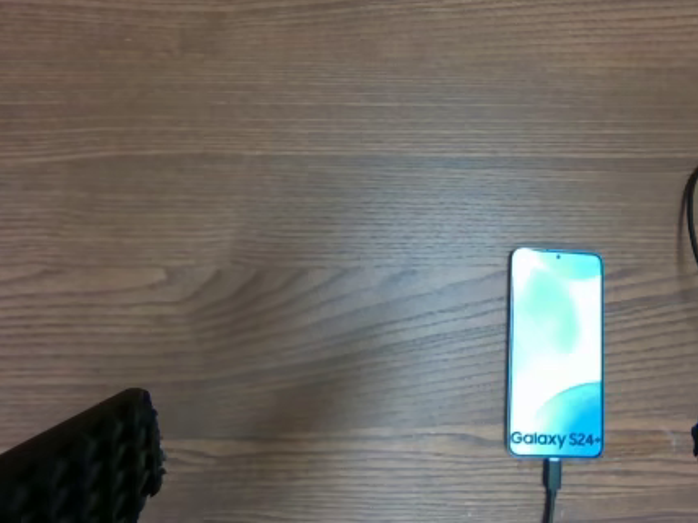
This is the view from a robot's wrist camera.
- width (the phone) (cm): 7.5
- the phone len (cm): 15.8
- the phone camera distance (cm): 41.0
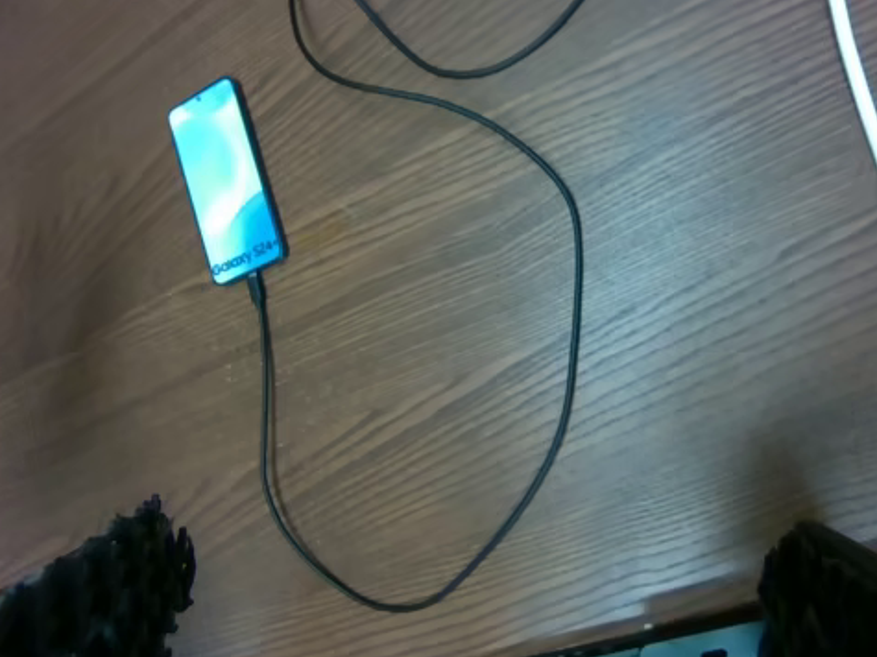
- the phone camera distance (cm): 48.5
